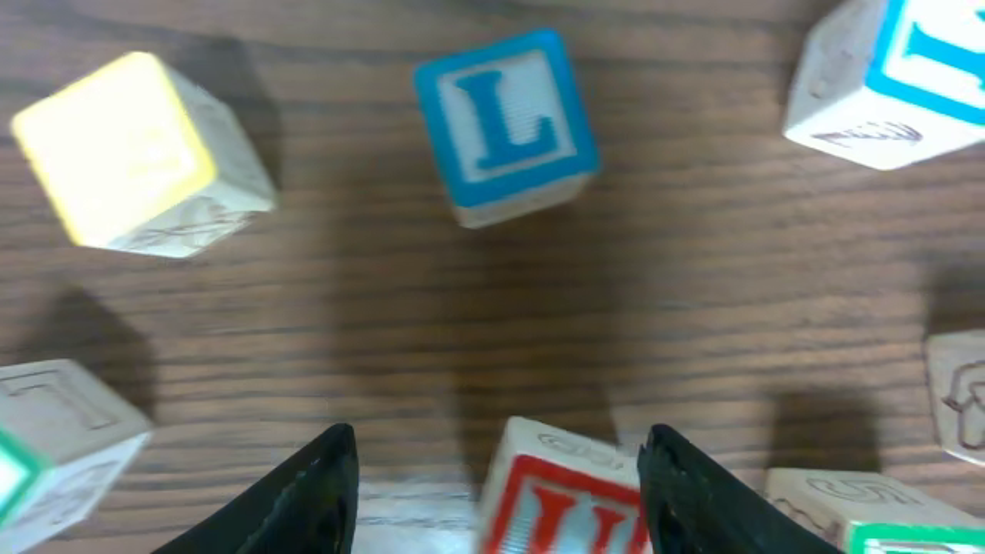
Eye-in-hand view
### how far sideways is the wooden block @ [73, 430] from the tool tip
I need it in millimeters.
Left: 90mm

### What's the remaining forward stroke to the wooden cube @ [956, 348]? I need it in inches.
1.1in

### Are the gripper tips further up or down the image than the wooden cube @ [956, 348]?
Down

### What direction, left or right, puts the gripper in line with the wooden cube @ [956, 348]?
Right

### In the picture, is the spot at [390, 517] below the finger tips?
Yes

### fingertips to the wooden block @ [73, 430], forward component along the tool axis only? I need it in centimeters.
1.0cm

